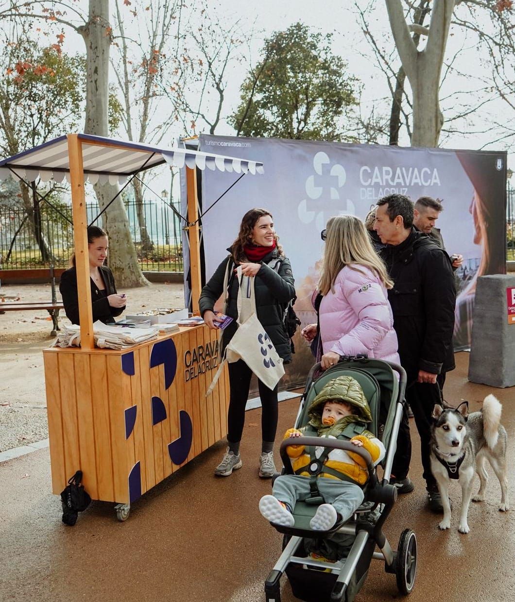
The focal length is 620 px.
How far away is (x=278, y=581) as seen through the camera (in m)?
2.63

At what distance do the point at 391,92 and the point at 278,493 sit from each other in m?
22.8

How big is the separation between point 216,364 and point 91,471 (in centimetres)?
148

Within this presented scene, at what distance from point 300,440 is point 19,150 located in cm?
2284

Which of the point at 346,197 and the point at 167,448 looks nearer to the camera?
the point at 167,448

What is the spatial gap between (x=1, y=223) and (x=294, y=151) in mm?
19218

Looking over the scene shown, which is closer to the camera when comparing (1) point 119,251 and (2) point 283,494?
(2) point 283,494

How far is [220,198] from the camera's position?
19.3 ft

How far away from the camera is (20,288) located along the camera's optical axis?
2077cm

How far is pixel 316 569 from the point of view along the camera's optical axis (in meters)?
2.76

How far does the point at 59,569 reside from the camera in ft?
11.2

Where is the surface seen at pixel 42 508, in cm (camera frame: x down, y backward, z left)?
(140, -423, 146)

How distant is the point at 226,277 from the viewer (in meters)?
4.68

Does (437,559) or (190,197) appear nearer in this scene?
(437,559)

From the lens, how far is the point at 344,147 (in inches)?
290

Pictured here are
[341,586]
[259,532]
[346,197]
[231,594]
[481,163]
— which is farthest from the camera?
[481,163]

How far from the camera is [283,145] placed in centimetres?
672

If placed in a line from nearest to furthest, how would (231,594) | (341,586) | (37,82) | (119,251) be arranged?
(341,586) < (231,594) < (119,251) < (37,82)

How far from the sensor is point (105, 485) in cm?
400

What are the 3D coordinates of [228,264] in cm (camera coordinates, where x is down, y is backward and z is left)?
(-27, -471, 22)

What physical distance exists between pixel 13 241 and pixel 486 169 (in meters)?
16.9

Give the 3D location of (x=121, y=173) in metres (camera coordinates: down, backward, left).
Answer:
(-1.17, -5.72, 1.24)

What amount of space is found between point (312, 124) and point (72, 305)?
20.3m
